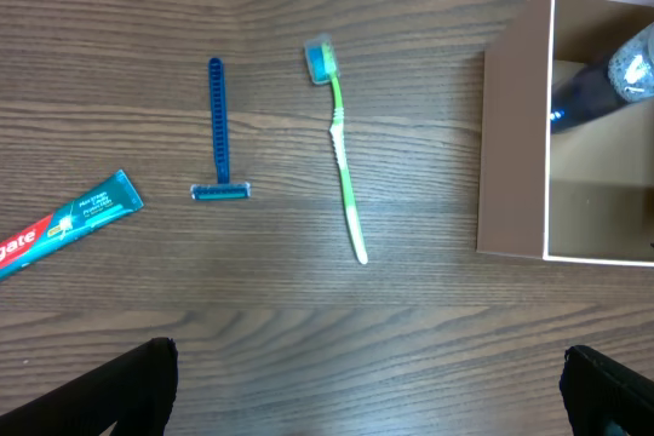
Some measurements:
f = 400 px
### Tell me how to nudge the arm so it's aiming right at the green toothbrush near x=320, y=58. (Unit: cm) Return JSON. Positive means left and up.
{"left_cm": 4.2, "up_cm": 4.9}

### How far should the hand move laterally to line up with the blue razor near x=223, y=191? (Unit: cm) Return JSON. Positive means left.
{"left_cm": 11.5}

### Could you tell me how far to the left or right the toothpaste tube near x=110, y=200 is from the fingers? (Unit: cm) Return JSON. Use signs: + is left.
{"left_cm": 19.6}

